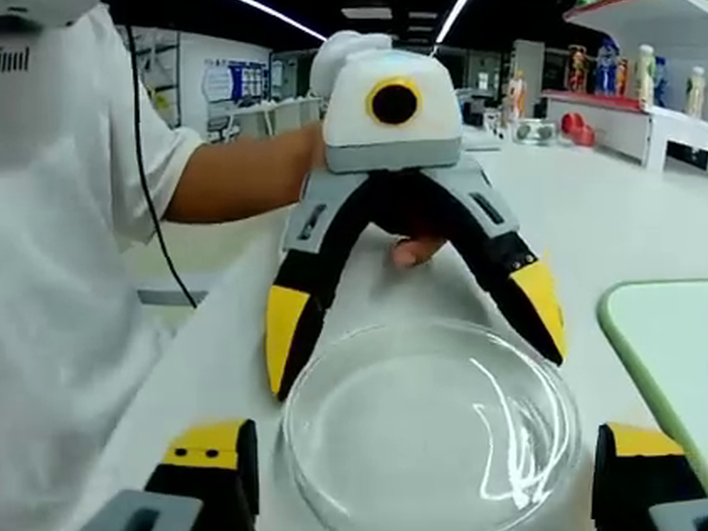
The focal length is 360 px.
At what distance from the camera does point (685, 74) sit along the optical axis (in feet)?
2.02

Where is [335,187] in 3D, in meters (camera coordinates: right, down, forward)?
(-0.011, -0.044, 0.196)

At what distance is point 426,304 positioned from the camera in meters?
0.20

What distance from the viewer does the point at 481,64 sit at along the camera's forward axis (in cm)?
558.5

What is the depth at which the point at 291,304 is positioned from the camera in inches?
6.12

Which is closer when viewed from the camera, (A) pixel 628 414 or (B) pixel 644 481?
(B) pixel 644 481

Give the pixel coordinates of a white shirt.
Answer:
(4,276)

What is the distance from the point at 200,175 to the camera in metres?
0.35

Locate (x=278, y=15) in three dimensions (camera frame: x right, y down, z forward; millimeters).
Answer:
(-1606, -4362, 5105)

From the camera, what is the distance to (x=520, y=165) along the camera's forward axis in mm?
556

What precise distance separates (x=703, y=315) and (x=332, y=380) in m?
0.23

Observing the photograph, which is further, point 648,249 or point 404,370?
point 648,249

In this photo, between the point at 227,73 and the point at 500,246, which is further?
the point at 227,73

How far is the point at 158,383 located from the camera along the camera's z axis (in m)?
0.15

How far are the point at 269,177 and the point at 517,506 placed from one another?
12.74 inches

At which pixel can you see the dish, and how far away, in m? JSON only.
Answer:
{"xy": [429, 436], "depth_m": 0.124}

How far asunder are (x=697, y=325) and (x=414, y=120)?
0.21m

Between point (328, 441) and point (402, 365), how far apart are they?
0.05m

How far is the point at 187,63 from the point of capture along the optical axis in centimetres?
484.4

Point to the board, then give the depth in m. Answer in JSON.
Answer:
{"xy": [678, 333], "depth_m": 0.137}
